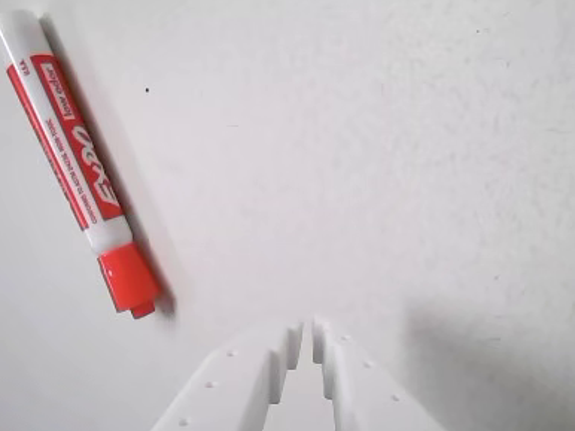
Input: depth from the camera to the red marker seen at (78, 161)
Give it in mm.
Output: about 195 mm
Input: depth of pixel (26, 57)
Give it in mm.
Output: about 192 mm
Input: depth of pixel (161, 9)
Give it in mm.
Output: about 163 mm
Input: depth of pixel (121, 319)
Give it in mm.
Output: about 237 mm
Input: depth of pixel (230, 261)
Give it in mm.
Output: about 179 mm
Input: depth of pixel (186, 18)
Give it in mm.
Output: about 159 mm
